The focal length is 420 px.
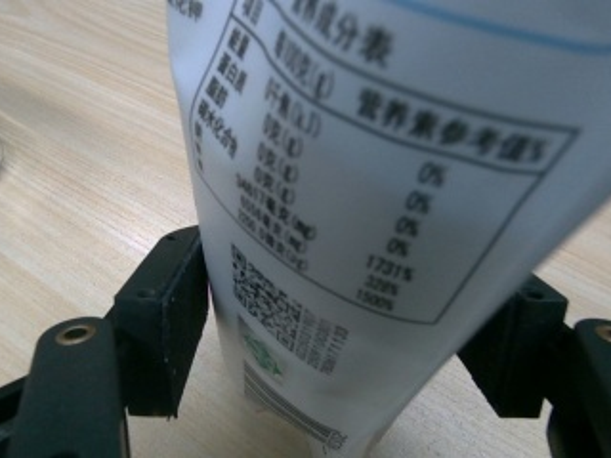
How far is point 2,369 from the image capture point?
12.1cm

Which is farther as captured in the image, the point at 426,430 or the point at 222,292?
the point at 426,430

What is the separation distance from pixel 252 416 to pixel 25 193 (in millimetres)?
130

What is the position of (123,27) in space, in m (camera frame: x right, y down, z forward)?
(-0.119, -0.132, 0.263)

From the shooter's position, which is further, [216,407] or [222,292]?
[216,407]

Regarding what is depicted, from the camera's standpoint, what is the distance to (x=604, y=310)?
0.536 feet

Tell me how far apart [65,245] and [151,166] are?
0.051 metres

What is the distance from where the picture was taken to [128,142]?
0.192m

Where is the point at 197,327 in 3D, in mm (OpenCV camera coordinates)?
(-22, 20, 83)

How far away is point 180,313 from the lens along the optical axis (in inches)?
2.89

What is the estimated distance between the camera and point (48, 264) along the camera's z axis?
0.146 m

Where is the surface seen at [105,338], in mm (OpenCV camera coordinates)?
(-30, 17, 62)

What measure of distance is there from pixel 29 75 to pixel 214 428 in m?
0.214

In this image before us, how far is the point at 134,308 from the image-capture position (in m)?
0.066

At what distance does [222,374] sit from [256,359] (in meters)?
0.066

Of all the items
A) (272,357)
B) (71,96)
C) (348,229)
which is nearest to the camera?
(348,229)

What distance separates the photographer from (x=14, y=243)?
149 mm

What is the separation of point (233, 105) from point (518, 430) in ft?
0.448

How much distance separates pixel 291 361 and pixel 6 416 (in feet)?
0.144

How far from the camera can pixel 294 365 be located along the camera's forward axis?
0.206 feet

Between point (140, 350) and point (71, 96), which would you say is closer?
point (140, 350)

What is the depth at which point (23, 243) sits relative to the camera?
0.150 meters

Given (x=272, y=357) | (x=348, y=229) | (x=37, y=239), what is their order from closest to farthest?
1. (x=348, y=229)
2. (x=272, y=357)
3. (x=37, y=239)
